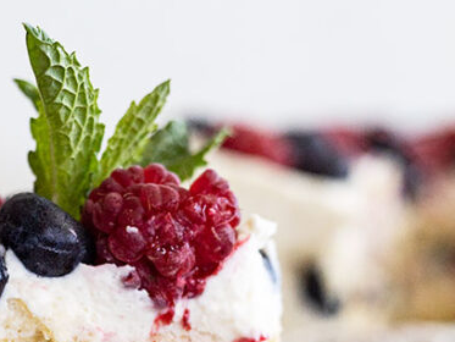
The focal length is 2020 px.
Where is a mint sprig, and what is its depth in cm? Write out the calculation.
Pixel: (85, 132)
Edge pixels: (15, 81), (190, 176)
Span in the image = sqrt((190 - 15)**2 + (176 - 81)**2) = 199 px
Real span ~ 3.1 cm
Distance = focal length * real span / span in the image = 2020 * 3.1 / 199 = 31.5 cm
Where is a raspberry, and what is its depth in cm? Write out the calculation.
Pixel: (164, 229)
Edge pixels: (85, 204), (233, 248)
Span in the image = sqrt((233 - 85)**2 + (248 - 204)**2) = 154 px
Real span ~ 2.3 cm
Distance = focal length * real span / span in the image = 2020 * 2.3 / 154 = 30.2 cm
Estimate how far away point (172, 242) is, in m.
0.299
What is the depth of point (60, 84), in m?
0.304
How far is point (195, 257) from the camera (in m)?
0.304
